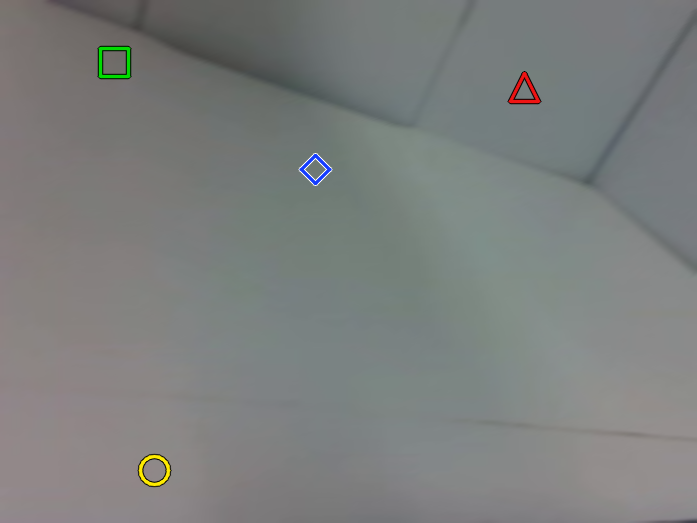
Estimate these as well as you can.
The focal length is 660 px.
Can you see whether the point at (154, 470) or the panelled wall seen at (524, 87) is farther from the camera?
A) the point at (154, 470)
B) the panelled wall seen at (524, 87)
B

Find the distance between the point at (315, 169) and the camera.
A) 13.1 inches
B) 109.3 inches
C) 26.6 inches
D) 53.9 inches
C

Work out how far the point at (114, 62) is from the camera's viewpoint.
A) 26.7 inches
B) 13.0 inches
A

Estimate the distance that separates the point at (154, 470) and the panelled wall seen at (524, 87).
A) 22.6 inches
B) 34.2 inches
B

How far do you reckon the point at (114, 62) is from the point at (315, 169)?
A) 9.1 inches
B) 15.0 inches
A

